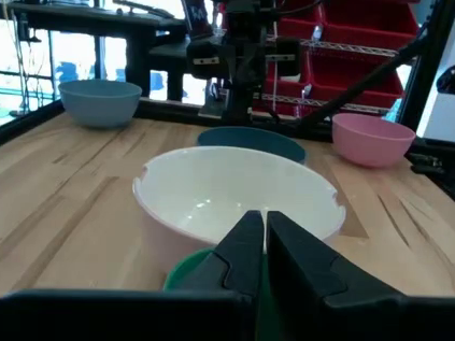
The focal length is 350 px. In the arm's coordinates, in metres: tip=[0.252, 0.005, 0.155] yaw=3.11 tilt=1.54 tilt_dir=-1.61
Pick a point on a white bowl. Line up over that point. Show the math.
White bowl: pixel (201, 184)
Spot straight below the gripper: below the picture
Gap right in the picture ≈ -0.032 m
Gap up in the picture ≈ 0.248 m
Picture right, in the arm's axes = (cos(yaw), sin(yaw)) = (cos(3.11), sin(3.11)) = (-1.000, 0.032)
Picture up, in the arm's axes = (-sin(yaw), cos(yaw)) = (-0.032, -1.000)
Move = gap right × picture right + gap up × picture up = -0.032 × (-1.000, 0.032) + 0.248 × (-0.032, -1.000) = (0.024, -0.249) m
New position = tip + move = (0.252, 0.005) + (0.024, -0.249) = (0.276, -0.244) m
Distance to move = √(0.024² + (-0.249)²) = 0.250 m
Lined up before the move (within 0.02 m)? 0.250 ≥ 0.02, so no
